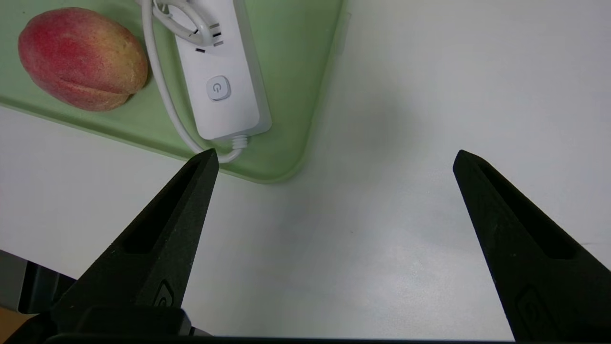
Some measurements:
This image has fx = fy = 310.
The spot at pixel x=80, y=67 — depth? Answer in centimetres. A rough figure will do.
20cm.

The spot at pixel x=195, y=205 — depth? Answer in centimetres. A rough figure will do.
10cm.

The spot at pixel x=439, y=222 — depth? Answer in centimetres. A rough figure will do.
23cm.

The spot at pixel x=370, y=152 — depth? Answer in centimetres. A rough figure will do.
23cm.

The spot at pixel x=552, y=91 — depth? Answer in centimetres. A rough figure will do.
21cm.

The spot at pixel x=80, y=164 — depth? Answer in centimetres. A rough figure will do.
28cm.

